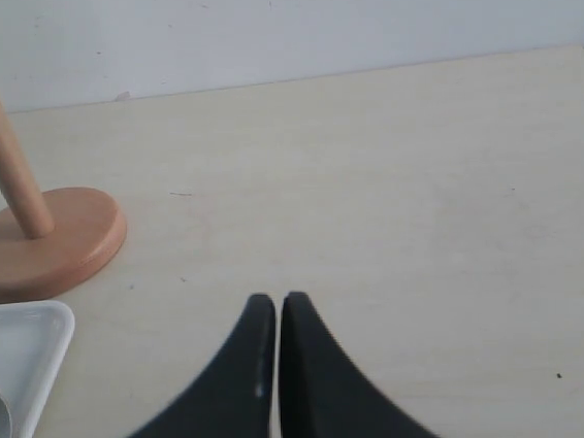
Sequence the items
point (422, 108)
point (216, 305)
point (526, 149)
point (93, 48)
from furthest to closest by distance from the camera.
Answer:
point (93, 48) → point (422, 108) → point (526, 149) → point (216, 305)

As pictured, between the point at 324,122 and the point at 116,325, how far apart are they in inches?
12.20

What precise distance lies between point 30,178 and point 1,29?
0.320 metres

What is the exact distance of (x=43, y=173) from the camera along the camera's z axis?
21.15 inches

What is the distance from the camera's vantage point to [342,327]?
333 millimetres

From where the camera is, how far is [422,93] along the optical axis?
579 mm

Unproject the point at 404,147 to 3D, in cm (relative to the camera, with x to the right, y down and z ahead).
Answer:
(11.0, -6.9, 49.3)

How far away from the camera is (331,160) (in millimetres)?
490

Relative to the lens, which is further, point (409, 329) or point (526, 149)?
point (526, 149)

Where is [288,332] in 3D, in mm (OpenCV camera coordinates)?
(-1, 22, 99)

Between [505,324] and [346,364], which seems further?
[505,324]

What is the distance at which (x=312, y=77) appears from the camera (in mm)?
649

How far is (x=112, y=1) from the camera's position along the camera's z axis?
580 mm

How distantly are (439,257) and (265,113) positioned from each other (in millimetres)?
295

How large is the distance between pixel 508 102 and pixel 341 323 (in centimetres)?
34.0

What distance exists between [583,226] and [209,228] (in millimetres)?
286

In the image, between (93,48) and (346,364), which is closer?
(346,364)

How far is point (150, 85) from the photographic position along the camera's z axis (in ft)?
2.125

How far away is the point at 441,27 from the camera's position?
61.0 cm

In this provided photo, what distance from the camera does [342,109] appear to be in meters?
0.573

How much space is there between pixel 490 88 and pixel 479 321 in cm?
34.0

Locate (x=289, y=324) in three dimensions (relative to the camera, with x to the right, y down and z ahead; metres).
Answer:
(-0.001, 0.021, 0.101)

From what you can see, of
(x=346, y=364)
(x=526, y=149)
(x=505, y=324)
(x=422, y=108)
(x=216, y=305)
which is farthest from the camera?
(x=422, y=108)
